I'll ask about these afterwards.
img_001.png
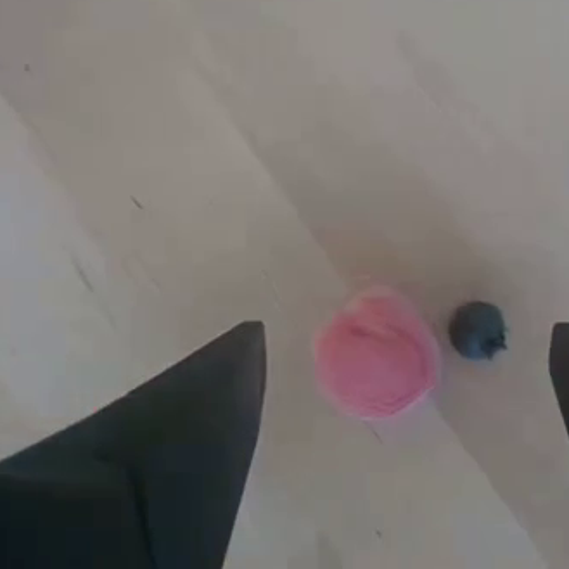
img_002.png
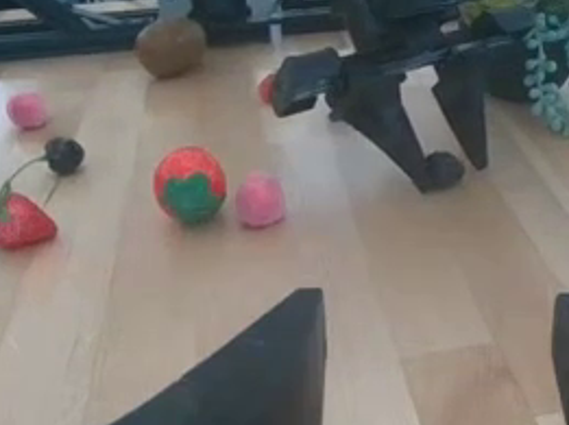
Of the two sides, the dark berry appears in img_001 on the right.
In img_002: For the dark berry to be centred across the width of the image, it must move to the right.
